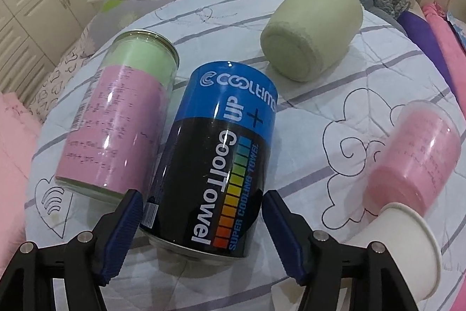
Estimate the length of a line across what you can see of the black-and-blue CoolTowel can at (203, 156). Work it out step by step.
Physical span ≈ 5.7 cm
Edges: (165, 145), (265, 174)
Span in pixels = √((265 − 165)² + (174 − 145)²) = 104 px
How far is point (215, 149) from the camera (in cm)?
10.7
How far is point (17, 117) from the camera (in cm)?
64.8
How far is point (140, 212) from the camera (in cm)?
10.6
